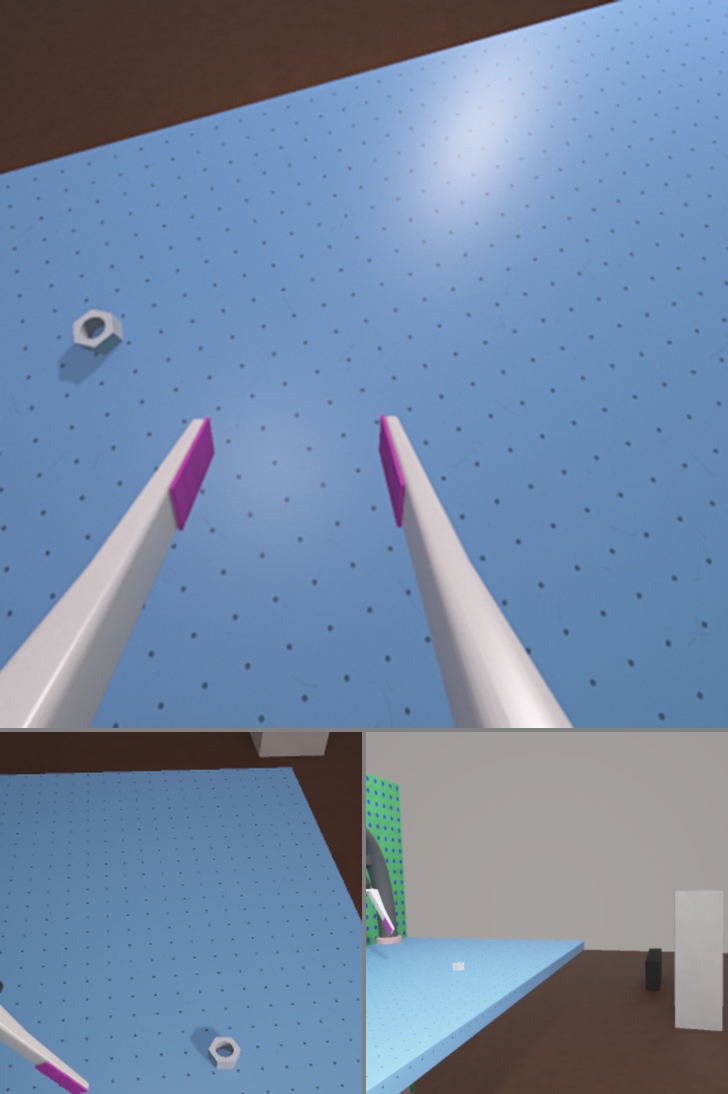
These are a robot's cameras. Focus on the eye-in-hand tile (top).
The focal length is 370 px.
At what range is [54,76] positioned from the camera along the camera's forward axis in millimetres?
1322

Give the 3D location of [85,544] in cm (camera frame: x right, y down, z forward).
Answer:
(-16.2, 10.4, 19.7)

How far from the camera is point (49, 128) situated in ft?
4.017

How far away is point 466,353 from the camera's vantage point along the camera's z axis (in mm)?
264

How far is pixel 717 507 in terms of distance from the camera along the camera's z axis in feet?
0.798

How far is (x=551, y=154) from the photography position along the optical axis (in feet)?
1.117

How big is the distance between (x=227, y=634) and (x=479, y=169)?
0.376m

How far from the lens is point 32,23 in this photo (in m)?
1.428

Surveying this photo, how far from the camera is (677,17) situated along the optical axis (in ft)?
1.397

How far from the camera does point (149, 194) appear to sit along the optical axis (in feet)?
0.952

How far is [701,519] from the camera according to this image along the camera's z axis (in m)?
0.240

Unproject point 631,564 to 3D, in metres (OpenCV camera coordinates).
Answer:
(0.145, 0.111, 0.227)

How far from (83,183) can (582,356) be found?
0.412m

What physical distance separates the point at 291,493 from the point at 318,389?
6.7cm

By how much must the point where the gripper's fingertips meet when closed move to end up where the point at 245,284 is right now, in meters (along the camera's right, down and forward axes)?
(-0.062, -0.086, 0.129)

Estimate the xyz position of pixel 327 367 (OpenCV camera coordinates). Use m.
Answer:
(-0.027, 0.003, 0.251)

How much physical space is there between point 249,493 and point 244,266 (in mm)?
164

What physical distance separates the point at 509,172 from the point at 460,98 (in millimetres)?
95

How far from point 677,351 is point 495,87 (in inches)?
11.03
